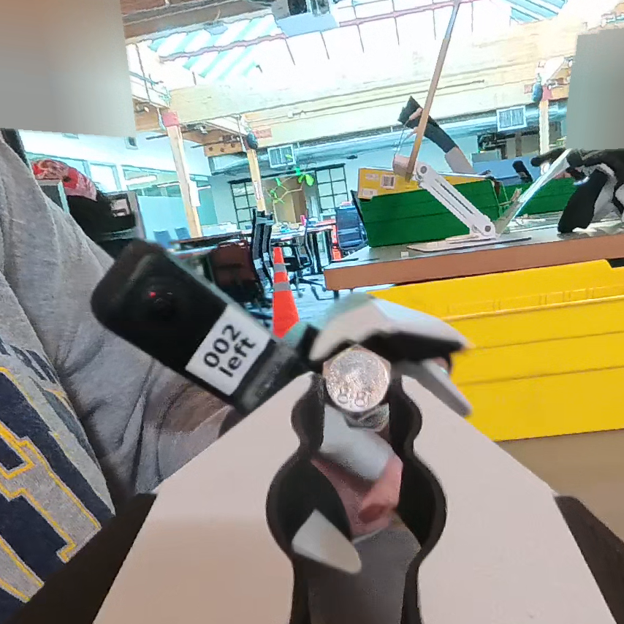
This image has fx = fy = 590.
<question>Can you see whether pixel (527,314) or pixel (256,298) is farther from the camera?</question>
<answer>Between pixel (527,314) and pixel (256,298), the one lying at greater depth is pixel (256,298).</answer>
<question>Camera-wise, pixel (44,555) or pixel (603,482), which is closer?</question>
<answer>Weighing pixel (44,555) against pixel (603,482) for camera distance, the nearer is pixel (44,555).</answer>
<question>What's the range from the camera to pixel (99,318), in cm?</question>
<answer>The distance from the camera to pixel (99,318) is 27.4 cm.</answer>
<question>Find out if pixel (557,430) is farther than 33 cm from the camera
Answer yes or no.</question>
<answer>Yes</answer>
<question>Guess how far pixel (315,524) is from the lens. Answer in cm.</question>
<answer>Seen from the camera, pixel (315,524) lies at a depth of 21.7 cm.</answer>
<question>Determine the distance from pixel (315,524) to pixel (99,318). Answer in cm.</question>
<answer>A straight line from pixel (315,524) to pixel (99,318) would be 13.4 cm long.</answer>
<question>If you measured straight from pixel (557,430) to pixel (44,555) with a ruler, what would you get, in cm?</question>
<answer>Pixel (557,430) and pixel (44,555) sit about 35.0 cm from each other.</answer>
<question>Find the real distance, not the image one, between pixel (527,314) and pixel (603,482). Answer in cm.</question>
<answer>Pixel (603,482) lies at a distance from pixel (527,314) of about 12.4 cm.</answer>
